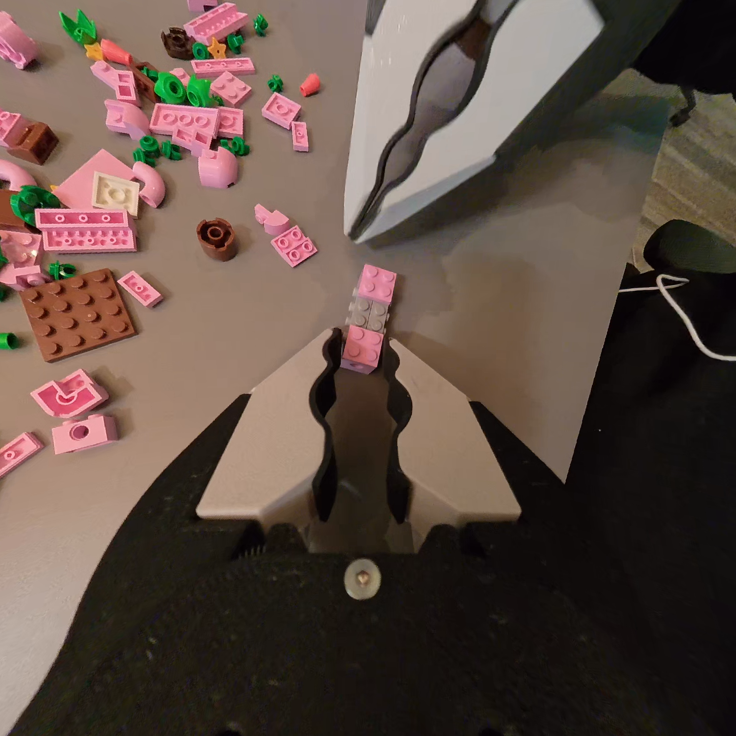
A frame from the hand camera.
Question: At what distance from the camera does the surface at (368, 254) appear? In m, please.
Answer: The camera is 0.168 m from the surface at (368, 254).

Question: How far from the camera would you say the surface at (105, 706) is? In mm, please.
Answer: Roughly 38 mm.

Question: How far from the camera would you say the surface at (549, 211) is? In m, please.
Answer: Roughly 0.205 m.

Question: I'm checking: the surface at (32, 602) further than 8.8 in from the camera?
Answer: No

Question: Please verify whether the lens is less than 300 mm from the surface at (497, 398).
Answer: Yes

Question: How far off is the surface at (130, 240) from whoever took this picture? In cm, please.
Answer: It's 13.7 cm away.

